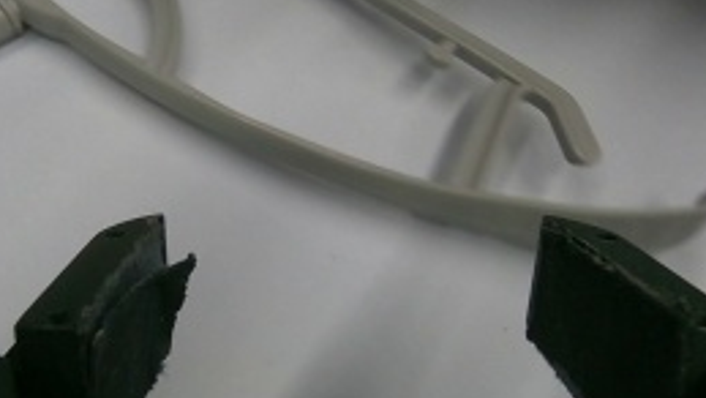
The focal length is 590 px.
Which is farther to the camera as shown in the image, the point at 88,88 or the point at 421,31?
the point at 421,31

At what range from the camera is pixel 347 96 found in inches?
8.32

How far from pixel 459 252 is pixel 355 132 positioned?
54 mm

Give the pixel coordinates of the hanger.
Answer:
(268, 143)

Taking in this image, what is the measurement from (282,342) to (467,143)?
9.4cm

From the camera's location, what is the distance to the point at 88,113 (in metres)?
0.192

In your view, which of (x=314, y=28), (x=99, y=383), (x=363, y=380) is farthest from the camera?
(x=314, y=28)

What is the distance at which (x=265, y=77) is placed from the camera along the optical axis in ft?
0.694

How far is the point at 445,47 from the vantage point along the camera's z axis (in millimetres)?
229

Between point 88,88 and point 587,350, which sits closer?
point 587,350

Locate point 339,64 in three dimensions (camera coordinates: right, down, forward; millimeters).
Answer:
(-6, -50, 220)

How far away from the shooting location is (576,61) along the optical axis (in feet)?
0.782

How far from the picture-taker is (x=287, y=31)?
22.7 cm

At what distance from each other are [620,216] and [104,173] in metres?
0.161

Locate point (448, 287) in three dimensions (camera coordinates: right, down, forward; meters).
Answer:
(0.027, 0.026, 0.173)

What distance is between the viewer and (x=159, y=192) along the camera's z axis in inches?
7.00

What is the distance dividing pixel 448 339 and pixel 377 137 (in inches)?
2.86

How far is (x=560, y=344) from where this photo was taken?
0.086 metres
